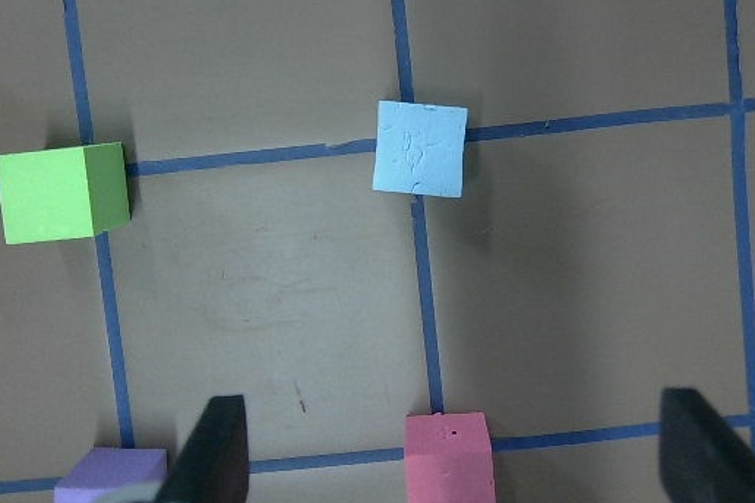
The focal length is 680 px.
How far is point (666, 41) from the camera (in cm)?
48.8
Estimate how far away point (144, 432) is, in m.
0.517
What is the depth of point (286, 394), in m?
0.512
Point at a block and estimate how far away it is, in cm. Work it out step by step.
Position in the image: (59, 193)
Endpoints: (58, 150), (68, 237)
Span in the image = √((68 - 58)² + (237 - 150)²) = 88 px
True span ≈ 5.8 cm
Distance = focal length × true span / span in the image = 680 × 5.8 / 88 = 44.8 cm
